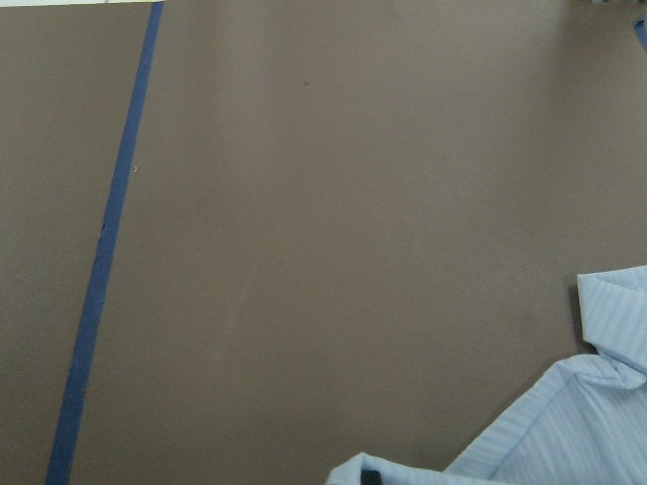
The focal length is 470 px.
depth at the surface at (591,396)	22.0 centimeters
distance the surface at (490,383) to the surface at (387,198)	12.0 centimeters
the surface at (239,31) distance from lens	37.9 centimeters
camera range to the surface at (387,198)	28.7 centimeters
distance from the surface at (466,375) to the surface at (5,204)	27.9 centimeters
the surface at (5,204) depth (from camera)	28.1 centimeters
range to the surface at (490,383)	22.4 centimeters
